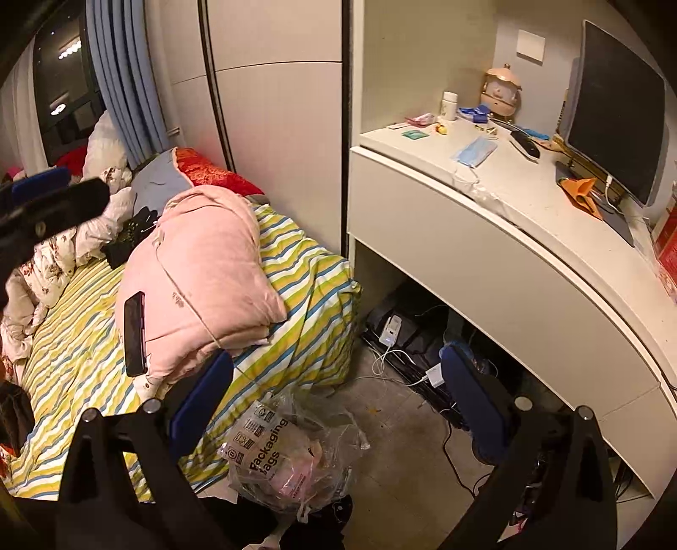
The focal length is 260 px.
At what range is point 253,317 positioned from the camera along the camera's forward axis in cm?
44.1

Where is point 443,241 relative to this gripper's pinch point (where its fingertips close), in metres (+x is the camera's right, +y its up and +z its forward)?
(0.140, 0.087, 0.188)

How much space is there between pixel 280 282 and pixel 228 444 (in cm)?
40.2

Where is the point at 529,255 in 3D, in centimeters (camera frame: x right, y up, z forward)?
(21.3, 2.7, 22.6)

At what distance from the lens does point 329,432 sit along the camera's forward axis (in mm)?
449

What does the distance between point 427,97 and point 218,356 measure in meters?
0.53

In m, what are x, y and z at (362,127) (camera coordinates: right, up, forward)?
(0.039, 0.227, 0.336)

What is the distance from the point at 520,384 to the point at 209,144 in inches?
57.20

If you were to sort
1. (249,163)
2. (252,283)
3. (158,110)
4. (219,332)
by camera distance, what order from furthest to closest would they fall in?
(158,110), (249,163), (252,283), (219,332)

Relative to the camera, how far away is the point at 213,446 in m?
0.48

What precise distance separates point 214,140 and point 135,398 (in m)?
0.91

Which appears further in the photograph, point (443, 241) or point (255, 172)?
point (255, 172)

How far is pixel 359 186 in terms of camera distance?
38.0 cm

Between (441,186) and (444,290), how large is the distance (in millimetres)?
155

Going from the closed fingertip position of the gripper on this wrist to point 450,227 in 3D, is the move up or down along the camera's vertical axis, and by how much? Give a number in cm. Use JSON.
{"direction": "up", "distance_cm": 10.2}

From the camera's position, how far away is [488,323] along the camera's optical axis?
0.32m

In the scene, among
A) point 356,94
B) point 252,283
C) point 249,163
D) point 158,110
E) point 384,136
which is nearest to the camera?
point 356,94

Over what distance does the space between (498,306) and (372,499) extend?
73.5cm

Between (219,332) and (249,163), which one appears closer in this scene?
(219,332)

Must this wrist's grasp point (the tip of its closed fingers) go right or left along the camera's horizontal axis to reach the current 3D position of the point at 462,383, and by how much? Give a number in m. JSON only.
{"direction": "right", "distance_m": 0.048}

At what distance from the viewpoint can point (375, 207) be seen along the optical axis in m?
0.38

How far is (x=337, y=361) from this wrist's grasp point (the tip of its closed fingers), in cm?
53.5

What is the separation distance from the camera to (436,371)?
0.65m

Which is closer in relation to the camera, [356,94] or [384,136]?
[356,94]

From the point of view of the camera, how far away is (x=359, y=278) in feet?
2.08

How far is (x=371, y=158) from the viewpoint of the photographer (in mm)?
329

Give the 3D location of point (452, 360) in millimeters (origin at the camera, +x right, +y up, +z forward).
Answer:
(49, -34, 97)
